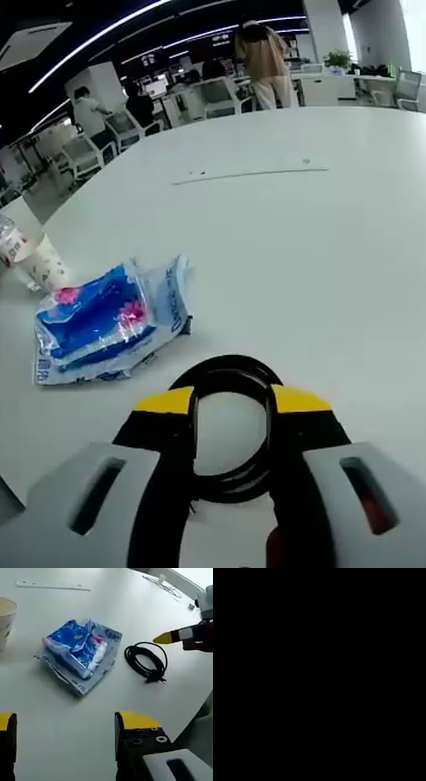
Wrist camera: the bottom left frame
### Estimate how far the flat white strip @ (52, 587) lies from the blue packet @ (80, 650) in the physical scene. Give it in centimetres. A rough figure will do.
Roughly 35 centimetres.

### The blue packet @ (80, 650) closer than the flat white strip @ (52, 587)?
Yes.

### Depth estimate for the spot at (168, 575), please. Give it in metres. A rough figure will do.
Roughly 2.27 metres.

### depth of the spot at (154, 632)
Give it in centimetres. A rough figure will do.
Roughly 58 centimetres.

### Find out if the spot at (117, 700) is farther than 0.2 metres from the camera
Yes.

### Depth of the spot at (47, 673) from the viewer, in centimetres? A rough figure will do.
Roughly 29 centimetres.

